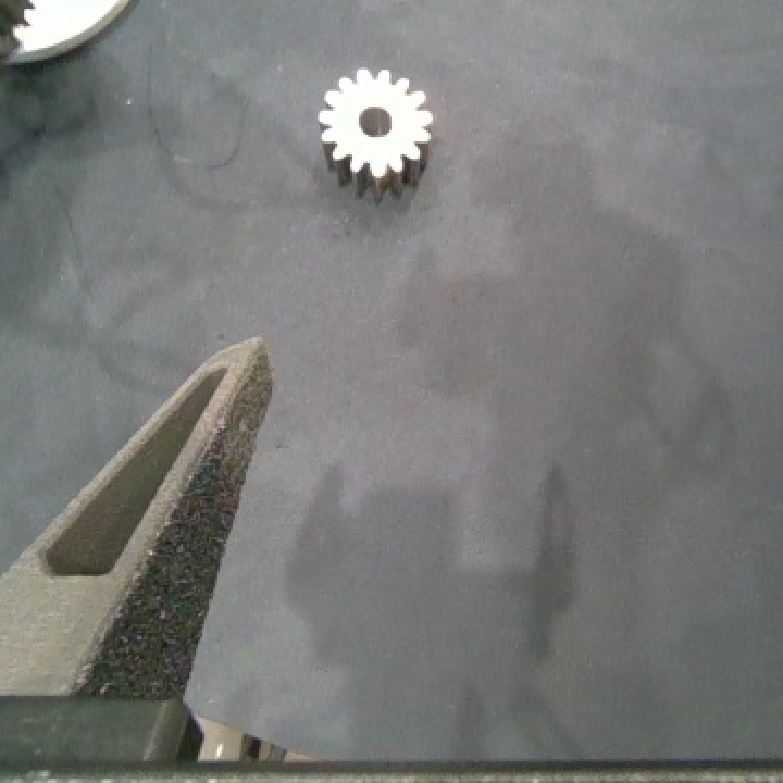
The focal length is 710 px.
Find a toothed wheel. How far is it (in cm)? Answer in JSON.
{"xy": [373, 118], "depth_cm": 32.3}
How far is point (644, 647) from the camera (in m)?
0.33
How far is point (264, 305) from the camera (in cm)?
32.9
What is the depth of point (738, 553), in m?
0.34
